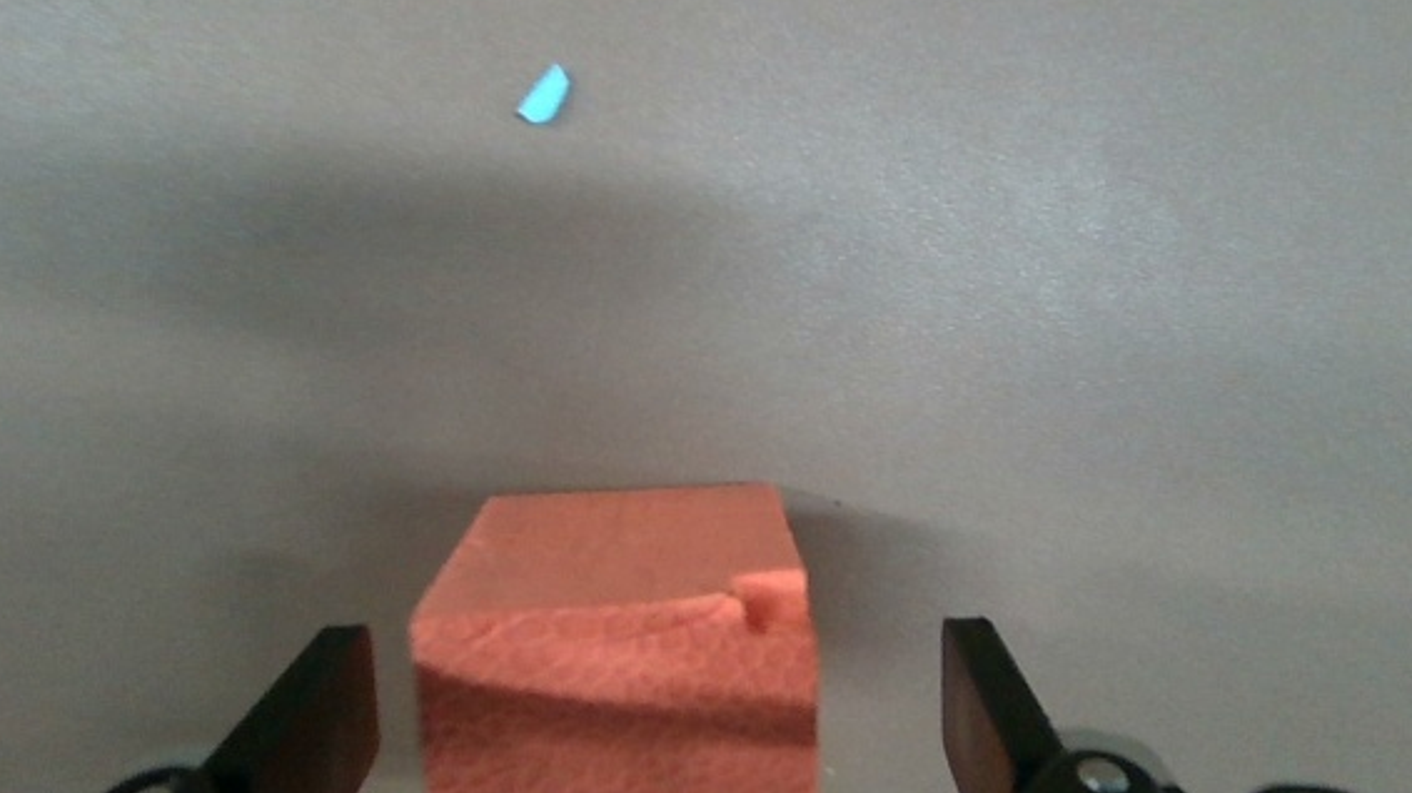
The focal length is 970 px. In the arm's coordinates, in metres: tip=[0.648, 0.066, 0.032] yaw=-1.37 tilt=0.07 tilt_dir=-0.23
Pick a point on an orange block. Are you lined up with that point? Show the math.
Orange block: pixel (614, 692)
Where the gripper would land: (660, 634)
Error right in the picture ≈ -0.006 m
Error up in the picture ≈ -0.001 m
Picture right, in the arm's axes = (cos(yaw), sin(yaw)) = (cos(-1.37), sin(-1.37)) = (0.199, -0.980)
Picture up, in the arm's axes = (-sin(yaw), cos(yaw)) = (0.980, 0.199)
Move = error right × picture right + error up × picture up = -0.006 × (0.199, -0.980) + (-0.001) × (0.980, 0.199) = (-0.002, 0.006) m
New position = tip + move = (0.648, 0.066) + (-0.002, 0.006) = (0.646, 0.072) m
Distance to move = √((-0.002)² + 0.006²) = 0.006 m
Lined up (within 0.02 m)? 0.006 < 0.02, so yes
